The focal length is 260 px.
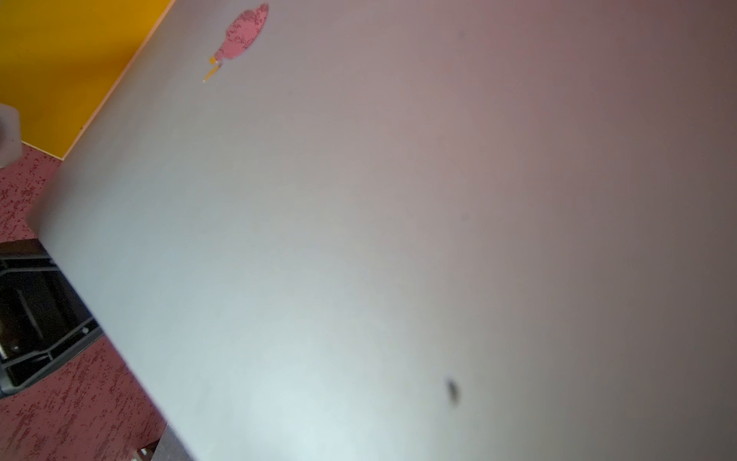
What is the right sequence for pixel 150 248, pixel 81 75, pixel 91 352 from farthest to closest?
pixel 91 352, pixel 81 75, pixel 150 248

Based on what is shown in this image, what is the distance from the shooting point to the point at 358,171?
0.191 feet

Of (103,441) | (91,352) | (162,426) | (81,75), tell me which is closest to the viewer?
(81,75)

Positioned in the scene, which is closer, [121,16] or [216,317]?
[216,317]

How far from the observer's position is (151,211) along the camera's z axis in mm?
92

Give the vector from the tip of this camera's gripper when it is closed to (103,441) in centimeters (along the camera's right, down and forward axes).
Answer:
(-56.0, 38.4, 45.8)

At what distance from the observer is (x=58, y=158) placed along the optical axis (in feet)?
0.763

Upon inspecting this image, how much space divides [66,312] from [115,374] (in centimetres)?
63.5

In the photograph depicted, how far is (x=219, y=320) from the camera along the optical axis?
6.5 cm

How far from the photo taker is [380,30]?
74 mm

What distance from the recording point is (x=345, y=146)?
0.203 feet

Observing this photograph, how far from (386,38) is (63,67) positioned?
328mm

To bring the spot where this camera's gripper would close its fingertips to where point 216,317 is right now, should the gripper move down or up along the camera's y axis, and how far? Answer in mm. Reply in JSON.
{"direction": "up", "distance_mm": 29}

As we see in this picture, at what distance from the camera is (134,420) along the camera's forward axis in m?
0.596

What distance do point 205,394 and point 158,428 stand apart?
86.8 centimetres

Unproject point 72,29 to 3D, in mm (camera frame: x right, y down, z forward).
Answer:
(-264, -165, 232)

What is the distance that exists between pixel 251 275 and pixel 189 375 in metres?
0.026

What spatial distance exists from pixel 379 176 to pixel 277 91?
0.048 meters

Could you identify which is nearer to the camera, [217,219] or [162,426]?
[217,219]

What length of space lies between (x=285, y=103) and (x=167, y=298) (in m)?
0.064

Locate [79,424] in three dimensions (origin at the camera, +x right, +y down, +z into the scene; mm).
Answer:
(-573, 374, 518)

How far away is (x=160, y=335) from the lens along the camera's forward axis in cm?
7.0

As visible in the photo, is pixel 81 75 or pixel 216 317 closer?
pixel 216 317

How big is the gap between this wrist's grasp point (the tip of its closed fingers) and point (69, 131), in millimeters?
334

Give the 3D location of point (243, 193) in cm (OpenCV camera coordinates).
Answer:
(-3.3, -0.8, 7.1)

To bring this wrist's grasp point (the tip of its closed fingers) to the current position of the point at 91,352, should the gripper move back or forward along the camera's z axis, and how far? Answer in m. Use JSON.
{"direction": "forward", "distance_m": 0.425}

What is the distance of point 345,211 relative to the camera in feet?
0.203
